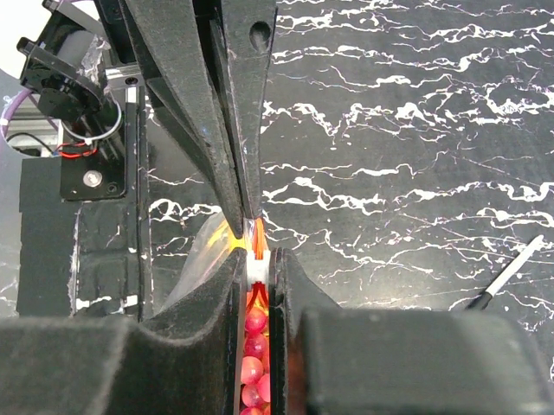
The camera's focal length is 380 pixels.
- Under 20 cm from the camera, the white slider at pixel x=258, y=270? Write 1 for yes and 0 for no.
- 1
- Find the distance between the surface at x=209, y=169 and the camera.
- 15.9 cm.
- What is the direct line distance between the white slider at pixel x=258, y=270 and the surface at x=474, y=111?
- 52.6 cm.
